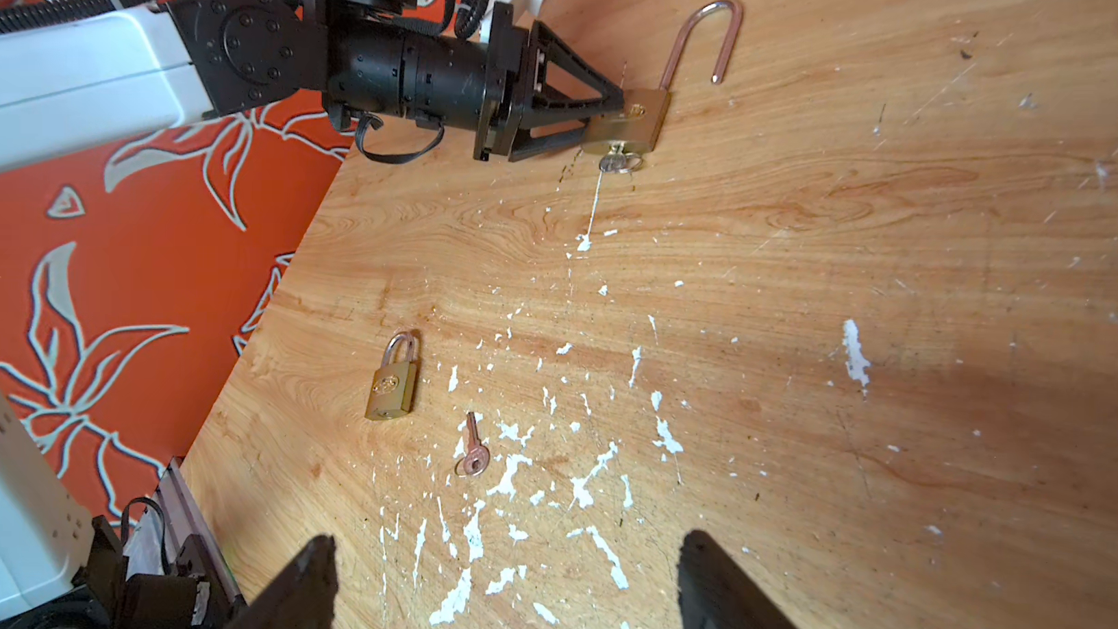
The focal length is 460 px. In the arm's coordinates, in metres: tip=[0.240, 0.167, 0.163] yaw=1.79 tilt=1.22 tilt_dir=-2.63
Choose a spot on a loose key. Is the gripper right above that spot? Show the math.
Loose key: at (473, 453)
Where the gripper would land: (736, 607)
Gap right in the image ≈ -0.147 m
Gap up in the image ≈ 0.091 m
Image right, in the arm's axes = (cos(yaw), sin(yaw)) = (cos(1.79), sin(1.79)) = (-0.217, 0.976)
Image up, in the arm's axes = (-sin(yaw), cos(yaw)) = (-0.976, -0.217)
Move = gap right · image right + gap up · image up = -0.147 · (-0.217, 0.976) + 0.091 · (-0.976, -0.217) = (-0.057, -0.163) m
Goal = tip + move = (0.240, 0.167) + (-0.057, -0.163) = (0.183, 0.004) m
Length of the move = √((-0.057)² + (-0.163)²) = 0.173 m
Lined up (within 0.02 m)? 0.173 ≥ 0.02, so no
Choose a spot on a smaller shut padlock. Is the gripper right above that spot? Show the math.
Smaller shut padlock: at (392, 379)
Where the gripper would land: (736, 607)
Gap right in the image ≈ -0.226 m
Gap up in the image ≈ 0.162 m
Image right, in the arm's axes = (cos(yaw), sin(yaw)) = (cos(1.79), sin(1.79)) = (-0.217, 0.976)
Image up, in the arm's axes = (-sin(yaw), cos(yaw)) = (-0.976, -0.217)
Move = gap right · image right + gap up · image up = -0.226 · (-0.217, 0.976) + 0.162 · (-0.976, -0.217) = (-0.109, -0.256) m
Goal = tip + move = (0.240, 0.167) + (-0.109, -0.256) = (0.131, -0.089) m
Length of the move = √((-0.109)² + (-0.256)²) = 0.278 m
Lined up (within 0.02 m)? 0.278 ≥ 0.02, so no
